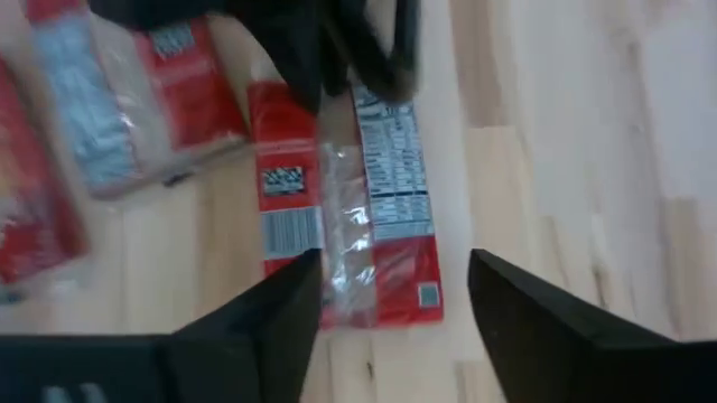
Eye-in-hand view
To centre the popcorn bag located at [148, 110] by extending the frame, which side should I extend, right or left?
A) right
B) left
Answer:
B)
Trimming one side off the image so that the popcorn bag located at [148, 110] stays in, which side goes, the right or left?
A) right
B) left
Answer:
A)
